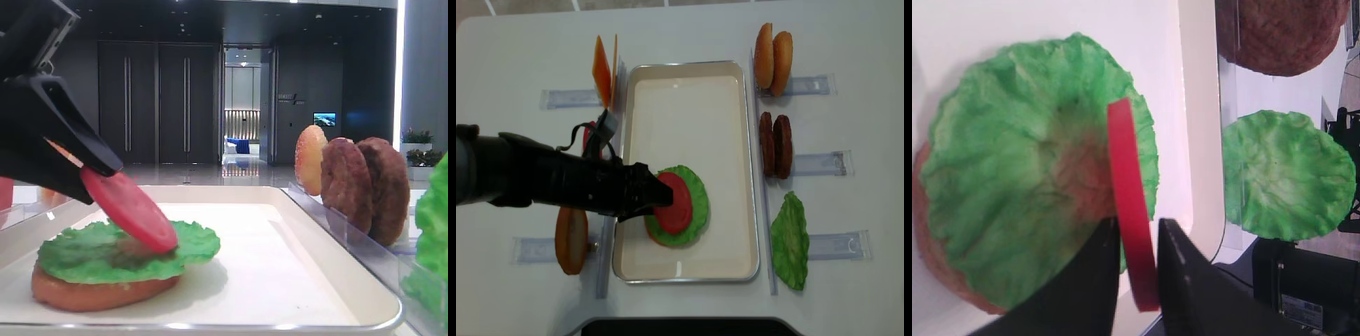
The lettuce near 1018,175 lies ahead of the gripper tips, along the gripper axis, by 20 mm.
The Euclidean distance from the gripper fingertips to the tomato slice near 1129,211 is 21 mm.
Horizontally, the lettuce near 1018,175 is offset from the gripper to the left.
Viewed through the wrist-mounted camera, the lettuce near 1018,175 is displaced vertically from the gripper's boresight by 13 mm up.
